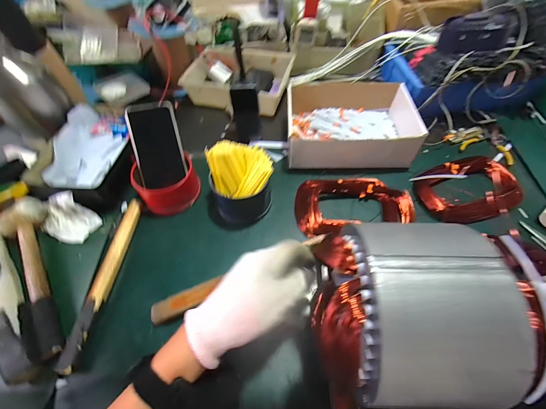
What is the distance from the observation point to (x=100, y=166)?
481 mm

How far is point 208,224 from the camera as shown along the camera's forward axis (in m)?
0.458

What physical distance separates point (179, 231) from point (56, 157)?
281mm

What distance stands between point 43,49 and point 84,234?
0.416m

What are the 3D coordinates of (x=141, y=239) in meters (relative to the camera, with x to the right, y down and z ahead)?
(-0.226, 0.061, 0.447)

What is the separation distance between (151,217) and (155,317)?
19.1 centimetres

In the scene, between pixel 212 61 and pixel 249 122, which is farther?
pixel 212 61

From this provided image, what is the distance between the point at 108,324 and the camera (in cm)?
36.6

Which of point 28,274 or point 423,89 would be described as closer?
point 28,274

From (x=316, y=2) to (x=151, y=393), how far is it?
29.97 inches

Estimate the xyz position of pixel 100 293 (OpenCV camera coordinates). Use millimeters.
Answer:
(-252, 130, 379)

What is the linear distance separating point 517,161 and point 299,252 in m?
0.522

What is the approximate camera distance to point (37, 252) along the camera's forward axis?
0.411 m

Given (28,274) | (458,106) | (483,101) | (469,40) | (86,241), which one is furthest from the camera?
(483,101)

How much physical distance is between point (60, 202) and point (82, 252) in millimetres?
92

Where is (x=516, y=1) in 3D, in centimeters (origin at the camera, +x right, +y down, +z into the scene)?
(49.0, -41.0, 52.4)

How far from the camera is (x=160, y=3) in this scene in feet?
1.880

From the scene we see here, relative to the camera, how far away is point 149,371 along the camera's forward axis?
0.738 feet

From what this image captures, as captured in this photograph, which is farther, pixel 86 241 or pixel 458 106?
pixel 458 106

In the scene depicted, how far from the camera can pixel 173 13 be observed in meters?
0.587

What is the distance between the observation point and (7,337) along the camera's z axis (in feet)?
1.083

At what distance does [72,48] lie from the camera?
64.8 centimetres

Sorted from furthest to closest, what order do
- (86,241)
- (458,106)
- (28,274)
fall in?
(458,106) > (86,241) > (28,274)
